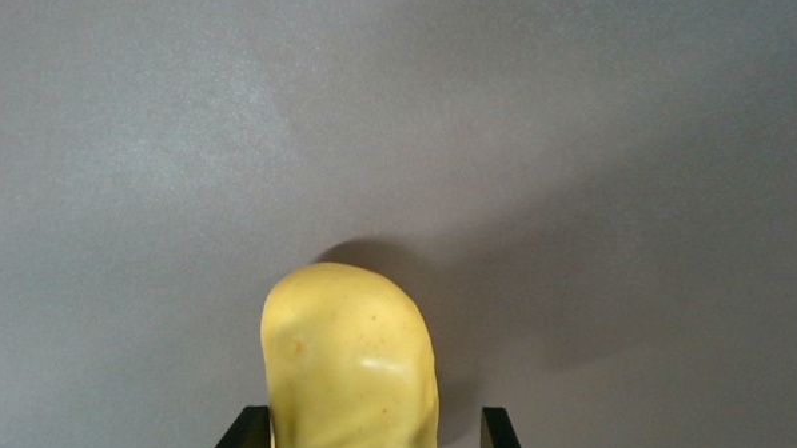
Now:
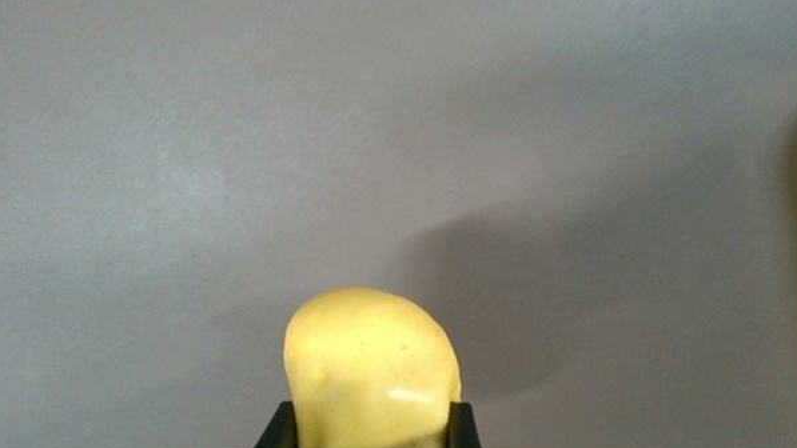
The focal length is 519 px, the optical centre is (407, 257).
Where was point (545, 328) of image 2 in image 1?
[692, 114]
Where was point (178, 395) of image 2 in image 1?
[152, 272]
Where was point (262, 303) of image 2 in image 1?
[247, 118]
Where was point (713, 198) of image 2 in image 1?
out of view
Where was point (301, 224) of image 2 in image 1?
out of view
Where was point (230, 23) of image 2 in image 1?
out of view
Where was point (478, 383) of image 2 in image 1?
[584, 216]
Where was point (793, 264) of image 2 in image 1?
out of view
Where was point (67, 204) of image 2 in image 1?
out of view
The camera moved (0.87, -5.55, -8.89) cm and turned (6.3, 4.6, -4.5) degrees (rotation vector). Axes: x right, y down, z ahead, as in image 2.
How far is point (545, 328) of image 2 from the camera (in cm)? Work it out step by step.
In image 1: (692, 114)
Lens distortion: small
Corrected for the turn = (692, 114) rotated by (-6.3, -4.6, 4.5) degrees = (642, 198)
Parallax in y = 198 - 328 = -130 px
Pixels from centre = 198 - 257 = -59 px
Depth = (focal length * move down - pixels from centre * move ahead) / parallax = (519 * (-5.55) - (-59) * (-8.89)) / (-130) = (-2880.45 - 524.51) / (-130) = -3404.96 / (-130) = 26.2 cm
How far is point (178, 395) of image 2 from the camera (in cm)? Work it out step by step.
In image 1: (152, 272)
Lens distortion: small
Corrected for the turn = (152, 272) rotated by (-6.3, -4.6, 4.5) degrees = (93, 309)
Parallax in y = 309 - 395 = -86 px
Pixels from centre = 309 - 257 = 52 px
Depth = (focal length * move down - pixels from centre * move ahead) / parallax = (519 * (-5.55) - 52 * (-8.89)) / (-86) = (-2880.45 - (-462.28)) / (-86) = -2418.17 / (-86) = 28.1 cm
